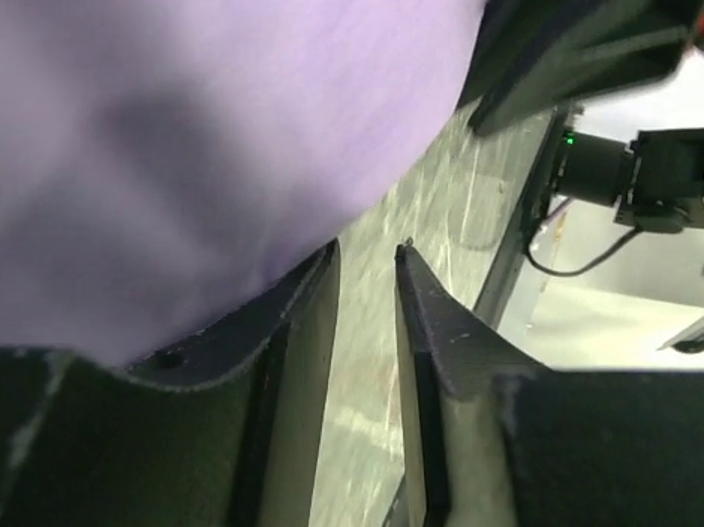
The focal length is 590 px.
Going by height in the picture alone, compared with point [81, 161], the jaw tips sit lower.
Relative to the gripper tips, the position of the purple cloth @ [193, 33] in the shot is higher.
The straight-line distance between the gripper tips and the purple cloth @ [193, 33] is 7.5 cm.
